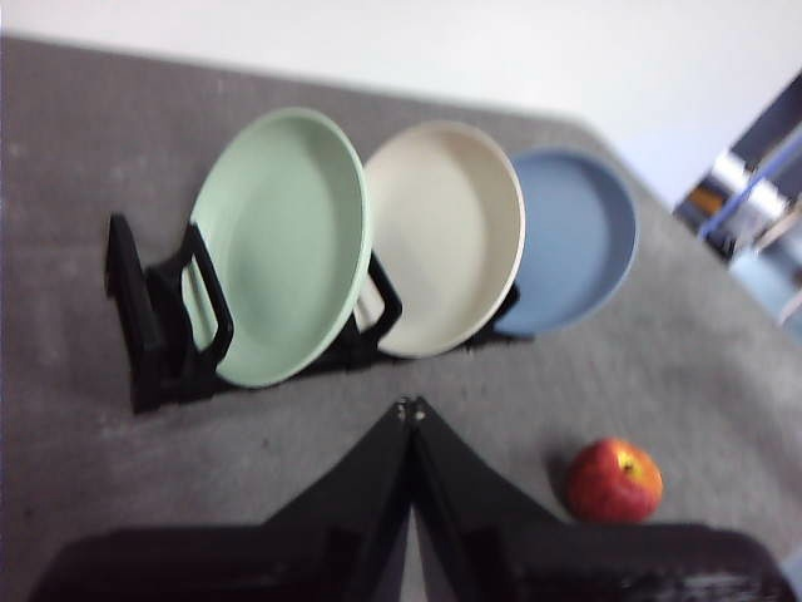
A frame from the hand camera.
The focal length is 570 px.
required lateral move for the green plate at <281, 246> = left
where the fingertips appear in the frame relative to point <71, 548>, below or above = above
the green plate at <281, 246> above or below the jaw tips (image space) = above
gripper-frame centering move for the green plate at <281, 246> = left by 10 centimetres, then down by 4 centimetres
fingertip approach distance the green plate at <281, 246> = 29 centimetres
